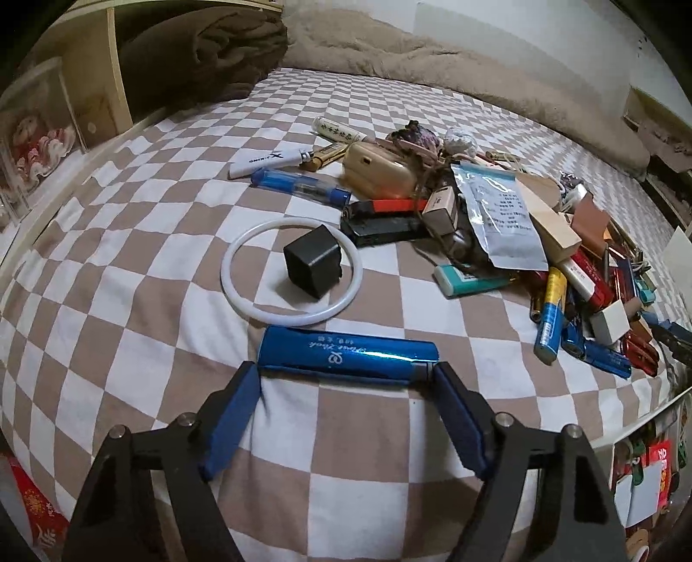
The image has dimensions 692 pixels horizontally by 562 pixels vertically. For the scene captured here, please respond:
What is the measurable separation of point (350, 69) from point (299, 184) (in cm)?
83.2

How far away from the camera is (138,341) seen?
107 mm

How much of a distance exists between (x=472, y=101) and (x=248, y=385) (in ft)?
3.22

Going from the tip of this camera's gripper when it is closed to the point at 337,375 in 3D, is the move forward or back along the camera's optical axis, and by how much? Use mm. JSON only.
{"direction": "back", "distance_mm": 21}

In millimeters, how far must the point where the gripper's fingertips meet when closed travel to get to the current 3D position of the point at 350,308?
30

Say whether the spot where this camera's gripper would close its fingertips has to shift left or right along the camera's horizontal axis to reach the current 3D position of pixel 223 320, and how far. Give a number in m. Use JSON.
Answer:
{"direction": "left", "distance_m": 0.059}

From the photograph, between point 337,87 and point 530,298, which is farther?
point 337,87

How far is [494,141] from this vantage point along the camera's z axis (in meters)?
0.41

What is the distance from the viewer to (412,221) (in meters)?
0.18

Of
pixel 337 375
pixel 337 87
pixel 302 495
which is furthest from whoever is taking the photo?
pixel 337 87

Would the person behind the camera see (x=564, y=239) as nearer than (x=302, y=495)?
No

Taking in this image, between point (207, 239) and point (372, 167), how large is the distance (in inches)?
5.33

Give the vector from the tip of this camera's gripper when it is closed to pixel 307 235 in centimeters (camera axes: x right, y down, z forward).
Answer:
(-1.9, -6.7, 0.6)

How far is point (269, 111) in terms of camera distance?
0.34 m

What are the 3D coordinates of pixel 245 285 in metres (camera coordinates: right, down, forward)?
(-0.053, -0.006, 0.137)

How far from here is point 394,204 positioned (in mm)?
179

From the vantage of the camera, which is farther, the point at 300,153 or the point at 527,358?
the point at 300,153

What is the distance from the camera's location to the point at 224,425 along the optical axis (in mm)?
72

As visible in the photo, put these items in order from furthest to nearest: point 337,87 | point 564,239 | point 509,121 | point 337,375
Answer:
point 509,121
point 337,87
point 564,239
point 337,375

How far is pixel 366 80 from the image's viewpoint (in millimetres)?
630

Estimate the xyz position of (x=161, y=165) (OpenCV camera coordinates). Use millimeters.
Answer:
(-201, -145, 215)

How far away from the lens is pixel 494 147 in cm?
39.1

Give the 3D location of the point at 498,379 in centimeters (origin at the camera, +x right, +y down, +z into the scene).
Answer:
(8.3, 4.4, 12.0)

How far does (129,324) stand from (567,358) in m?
0.28

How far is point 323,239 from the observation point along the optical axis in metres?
0.14

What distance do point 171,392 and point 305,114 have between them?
1.376 feet

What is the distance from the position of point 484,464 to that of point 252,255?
0.495 ft
